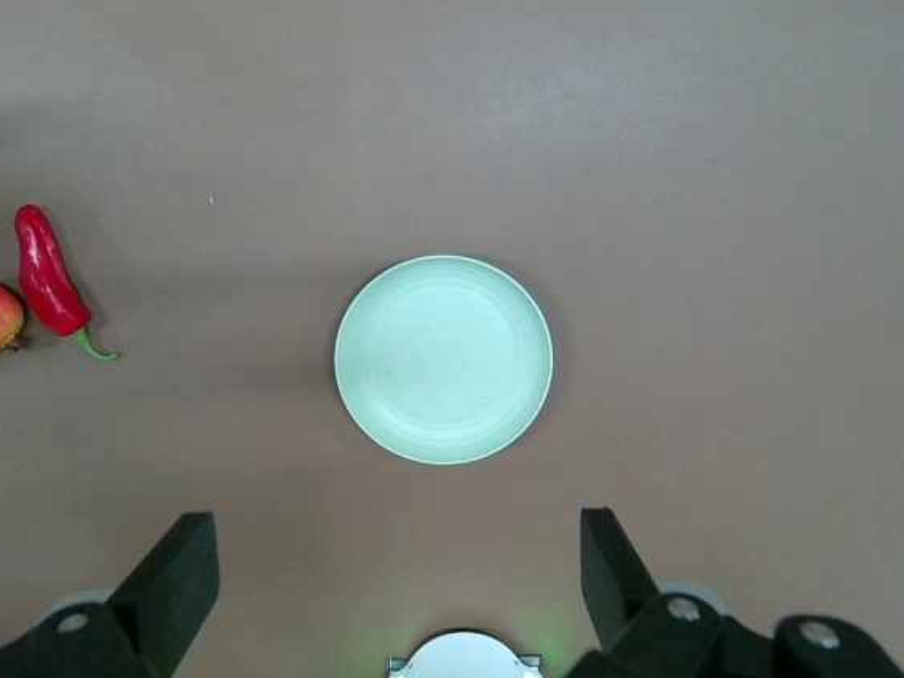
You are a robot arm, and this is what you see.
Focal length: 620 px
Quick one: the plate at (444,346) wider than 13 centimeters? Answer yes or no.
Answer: Yes.
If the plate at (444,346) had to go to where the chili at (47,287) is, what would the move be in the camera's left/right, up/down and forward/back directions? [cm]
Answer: 39.7 to the left, 6.2 up and 4.3 back
